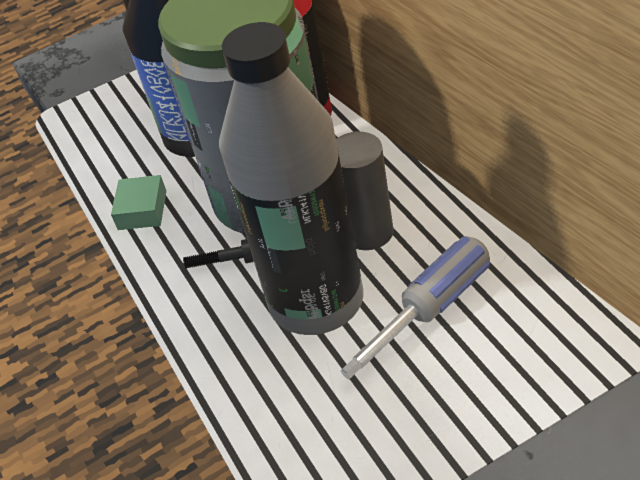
- object width the bottle at (288, 186): 0.057 m
- the bolt at (220, 256) vs the bottle at (288, 186) closest: the bottle
- sensor-to-cylinder at (366, 189) distance: 0.552 m
